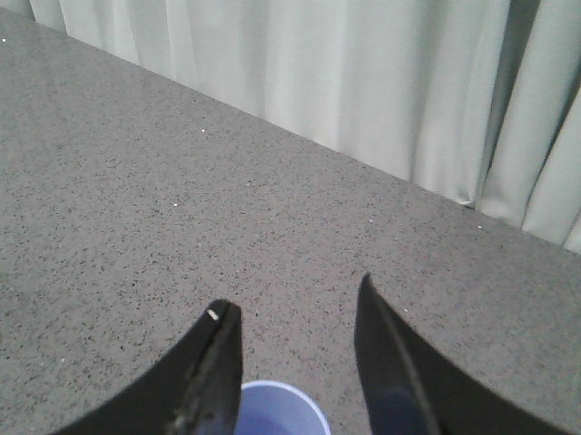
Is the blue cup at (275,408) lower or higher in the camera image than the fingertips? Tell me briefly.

In the camera image, the blue cup at (275,408) appears lower than the fingertips.

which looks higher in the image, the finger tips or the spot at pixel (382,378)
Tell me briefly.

The finger tips are higher in the image.

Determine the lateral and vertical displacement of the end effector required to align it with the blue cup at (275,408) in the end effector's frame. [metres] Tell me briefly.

Move 0.012 metres to the left and 0.148 metres down.

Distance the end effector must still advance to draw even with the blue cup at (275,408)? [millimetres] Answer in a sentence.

Counting only the direction the gripper points, the blue cup at (275,408) is ahead of the jaw tips by 123 millimetres.

